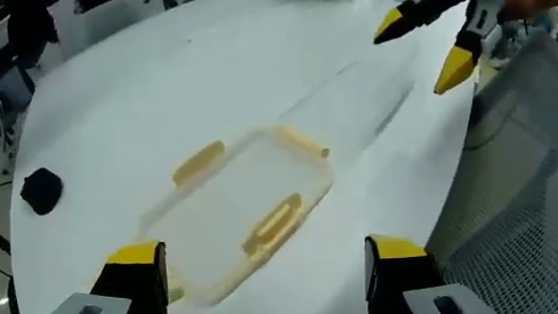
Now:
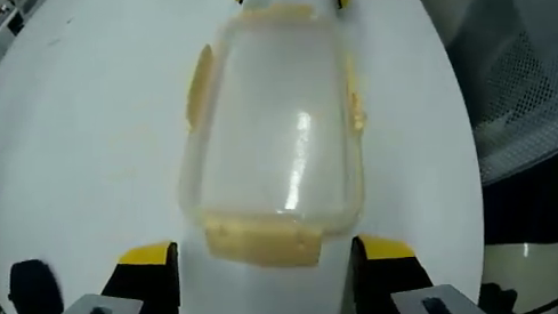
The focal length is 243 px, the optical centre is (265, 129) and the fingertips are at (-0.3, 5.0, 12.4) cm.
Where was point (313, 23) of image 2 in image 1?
[315, 164]
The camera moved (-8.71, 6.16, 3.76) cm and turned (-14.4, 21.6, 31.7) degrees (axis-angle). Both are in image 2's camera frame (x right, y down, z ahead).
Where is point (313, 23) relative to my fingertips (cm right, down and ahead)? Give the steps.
Match in image 1: (315, 164)
Lens distortion: small
Without the rotation = (315, 164) rotated by (14.4, -21.6, -31.7) degrees = (221, 99)
Shift in x = 221 − 313 = -92 px
Pixels from centre = 221 − 265 = -44 px
Depth = (focal length × move right − pixels from centre × move ahead) ÷ shift = (243 × (-8.71) − (-44) × 3.76) ÷ (-92) = (-2116.53 − (-165.44)) ÷ (-92) = -1951.09 ÷ (-92) = 21.2 cm
Right of the camera ≈ 4.5 cm
Down from the camera ≈ -10.1 cm
Offset = (right, down, depth) − fingertips = (4.5, -10.1, 21.2) − (-0.3, 5.0, 12.4) = (4.8, -15.1, 8.8) cm
Would closing now pinch that exact spot? no
